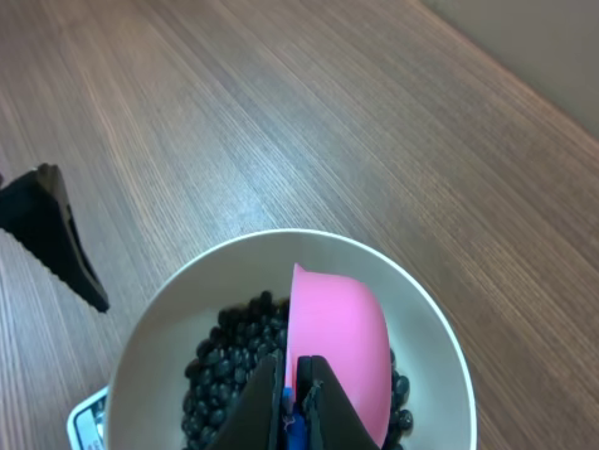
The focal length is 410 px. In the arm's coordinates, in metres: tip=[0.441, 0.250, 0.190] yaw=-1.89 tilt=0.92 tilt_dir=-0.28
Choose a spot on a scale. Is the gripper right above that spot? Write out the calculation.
Scale: at (88, 416)
Spot straight below the gripper: (311, 421)
Gap right in the image ≈ -0.148 m
Gap up in the image ≈ 0.001 m
Image right, in the arm's axes = (cos(yaw), sin(yaw)) = (cos(-1.89), sin(-1.89)) = (-0.314, -0.949)
Image up, in the arm's axes = (-sin(yaw), cos(yaw)) = (0.949, -0.314)
Move = gap right * image right + gap up * image up = -0.148 * (-0.314, -0.949) + 0.001 * (0.949, -0.314) = (0.047, 0.140) m
Target = tip + move = (0.441, 0.250) + (0.047, 0.140) = (0.488, 0.390) m
Length of the move = sqrt(0.047^2 + 0.140^2) = 0.148 m
Lined up (within 0.02 m)? 0.148 >= 0.02, so no
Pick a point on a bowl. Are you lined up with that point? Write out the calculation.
Bowl: at (244, 266)
Spot straight below the gripper: (311, 421)
Gap right in the image ≈ -0.036 m
Gap up in the image ≈ 0.078 m
Image right, in the arm's axes = (cos(yaw), sin(yaw)) = (cos(-1.89), sin(-1.89)) = (-0.314, -0.949)
Image up, in the arm's axes = (-sin(yaw), cos(yaw)) = (0.949, -0.314)
Move = gap right * image right + gap up * image up = -0.036 * (-0.314, -0.949) + 0.078 * (0.949, -0.314) = (0.085, 0.010) m
Target = tip + move = (0.441, 0.250) + (0.085, 0.010) = (0.526, 0.260) m
Length of the move = sqrt(0.085^2 + 0.010^2) = 0.086 m
Lined up (within 0.02 m)? 0.086 >= 0.02, so no
